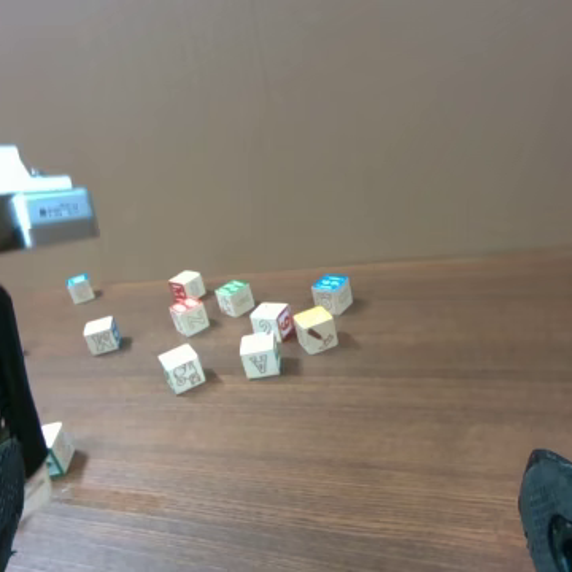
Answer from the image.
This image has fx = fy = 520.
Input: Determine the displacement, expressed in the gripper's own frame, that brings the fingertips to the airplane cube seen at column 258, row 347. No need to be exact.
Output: Left by 2 centimetres, down by 17 centimetres and forward by 32 centimetres.
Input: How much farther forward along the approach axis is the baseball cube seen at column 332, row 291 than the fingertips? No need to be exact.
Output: Approximately 40 centimetres.
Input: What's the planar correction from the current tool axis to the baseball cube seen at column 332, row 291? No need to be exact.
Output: Right by 6 centimetres and down by 15 centimetres.
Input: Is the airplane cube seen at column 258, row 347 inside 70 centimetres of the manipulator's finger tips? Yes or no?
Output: Yes.
